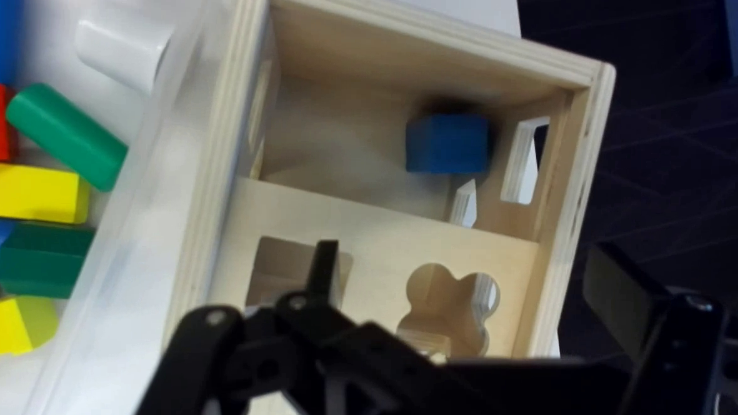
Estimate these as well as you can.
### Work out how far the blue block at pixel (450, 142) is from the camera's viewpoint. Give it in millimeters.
About 241 mm from the camera.

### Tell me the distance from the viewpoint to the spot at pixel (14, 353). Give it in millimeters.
Estimated at 242 mm.

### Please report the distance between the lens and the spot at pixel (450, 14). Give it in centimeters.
I'd say 29.7 cm.

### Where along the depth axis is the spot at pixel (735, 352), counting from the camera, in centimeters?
It's roughly 11.0 cm from the lens.

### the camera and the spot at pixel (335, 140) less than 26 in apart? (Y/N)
Y.

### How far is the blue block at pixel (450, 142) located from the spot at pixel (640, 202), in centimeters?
It comes to 113.8 cm.

